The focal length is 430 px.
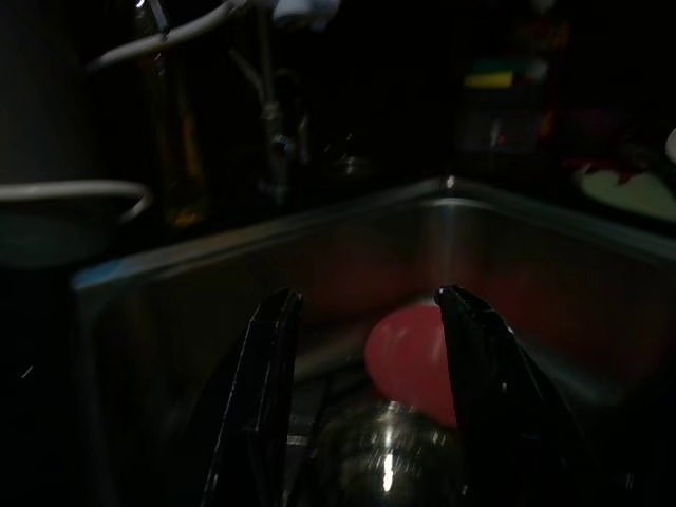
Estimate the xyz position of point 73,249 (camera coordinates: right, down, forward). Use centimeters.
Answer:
(-25.0, 0.1, 39.6)

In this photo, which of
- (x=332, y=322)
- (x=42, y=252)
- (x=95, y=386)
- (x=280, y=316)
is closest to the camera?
(x=280, y=316)

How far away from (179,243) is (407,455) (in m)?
0.31

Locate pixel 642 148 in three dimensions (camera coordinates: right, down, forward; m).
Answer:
(0.402, -0.135, 0.575)

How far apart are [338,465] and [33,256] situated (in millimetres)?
332

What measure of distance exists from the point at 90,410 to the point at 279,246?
0.27m

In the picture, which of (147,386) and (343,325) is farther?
(343,325)

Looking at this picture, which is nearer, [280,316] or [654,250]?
[280,316]

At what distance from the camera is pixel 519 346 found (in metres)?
0.08

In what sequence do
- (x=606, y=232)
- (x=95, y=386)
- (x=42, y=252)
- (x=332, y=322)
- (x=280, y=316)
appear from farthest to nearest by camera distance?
(x=332, y=322), (x=606, y=232), (x=42, y=252), (x=95, y=386), (x=280, y=316)

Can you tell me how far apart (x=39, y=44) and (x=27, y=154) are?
0.09 metres

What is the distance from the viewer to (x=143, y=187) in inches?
16.30

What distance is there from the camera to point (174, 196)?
18.06 inches

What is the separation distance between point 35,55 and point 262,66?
22.1cm

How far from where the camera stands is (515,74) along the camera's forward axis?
0.68 m

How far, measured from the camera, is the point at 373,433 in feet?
1.33

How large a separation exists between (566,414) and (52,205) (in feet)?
1.37

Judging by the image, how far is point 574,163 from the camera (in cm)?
55.7

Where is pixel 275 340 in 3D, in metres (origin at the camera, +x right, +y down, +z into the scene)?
(-0.013, 0.018, 0.084)

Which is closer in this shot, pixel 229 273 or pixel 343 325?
pixel 229 273

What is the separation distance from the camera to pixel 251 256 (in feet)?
1.60

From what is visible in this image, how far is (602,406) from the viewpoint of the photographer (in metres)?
0.48

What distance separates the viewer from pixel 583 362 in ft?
1.65
